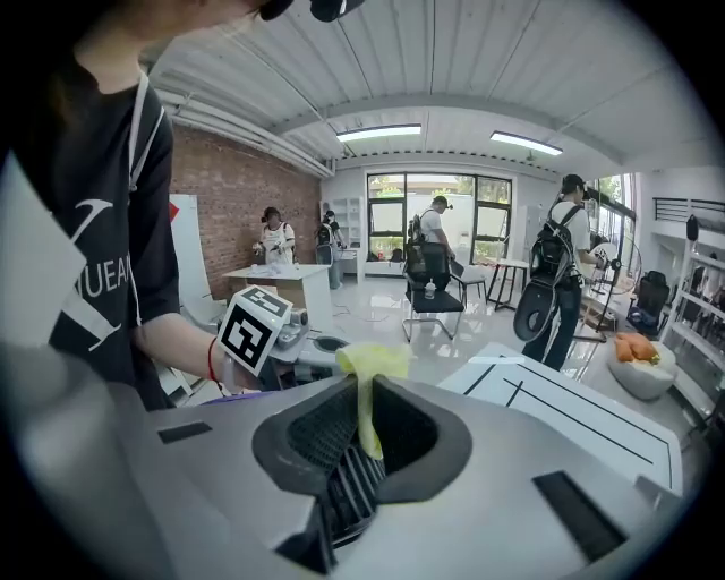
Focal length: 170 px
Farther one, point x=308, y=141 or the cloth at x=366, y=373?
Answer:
Point x=308, y=141 sits farther back.
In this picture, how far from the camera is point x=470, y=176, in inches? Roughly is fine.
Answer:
Roughly 118 in from the viewpoint.
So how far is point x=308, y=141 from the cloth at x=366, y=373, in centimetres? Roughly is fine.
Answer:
About 382 cm, straight-line.
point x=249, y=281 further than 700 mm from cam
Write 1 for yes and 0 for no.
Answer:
1
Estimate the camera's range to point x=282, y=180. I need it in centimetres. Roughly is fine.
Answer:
255 cm or so.
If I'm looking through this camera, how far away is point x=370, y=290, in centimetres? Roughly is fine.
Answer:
It's about 322 cm away.
